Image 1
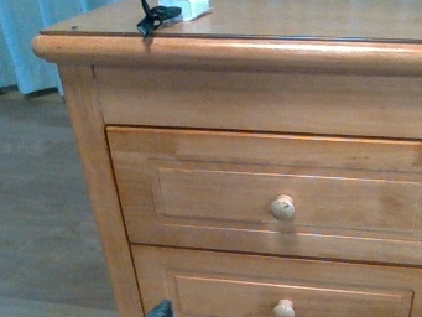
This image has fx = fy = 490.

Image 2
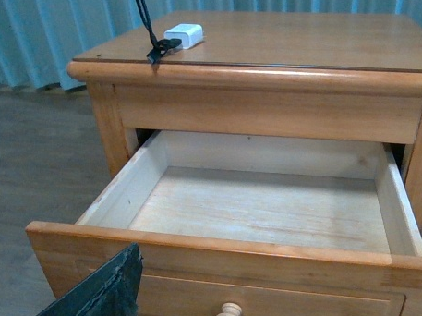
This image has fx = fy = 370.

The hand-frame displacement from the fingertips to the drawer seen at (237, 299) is 2.5 centimetres left, 19.6 centimetres down and 15.1 centimetres forward.
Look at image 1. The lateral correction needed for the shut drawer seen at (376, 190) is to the right.
